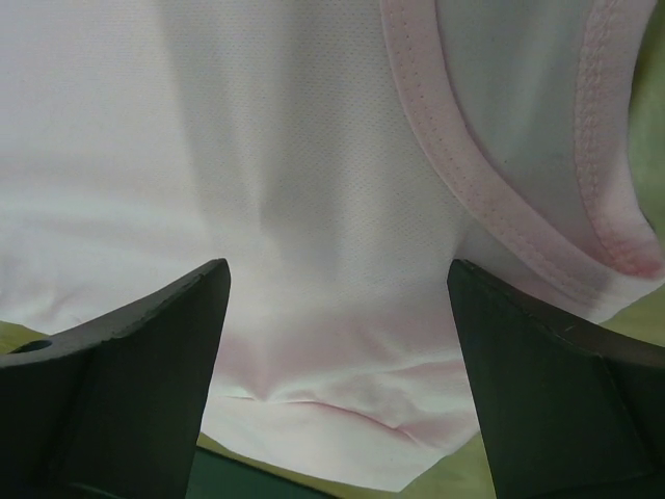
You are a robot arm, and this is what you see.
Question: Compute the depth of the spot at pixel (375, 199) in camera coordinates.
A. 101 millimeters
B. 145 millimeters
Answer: B

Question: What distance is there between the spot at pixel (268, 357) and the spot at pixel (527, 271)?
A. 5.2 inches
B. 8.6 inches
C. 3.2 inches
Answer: A

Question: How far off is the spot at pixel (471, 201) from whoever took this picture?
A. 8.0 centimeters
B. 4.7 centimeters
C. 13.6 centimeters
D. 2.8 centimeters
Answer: C

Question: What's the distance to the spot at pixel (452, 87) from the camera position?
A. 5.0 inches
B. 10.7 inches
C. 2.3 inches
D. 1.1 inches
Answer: A

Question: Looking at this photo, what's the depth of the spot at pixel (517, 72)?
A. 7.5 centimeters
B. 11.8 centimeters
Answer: B

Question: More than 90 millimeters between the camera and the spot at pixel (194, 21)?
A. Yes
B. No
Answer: A

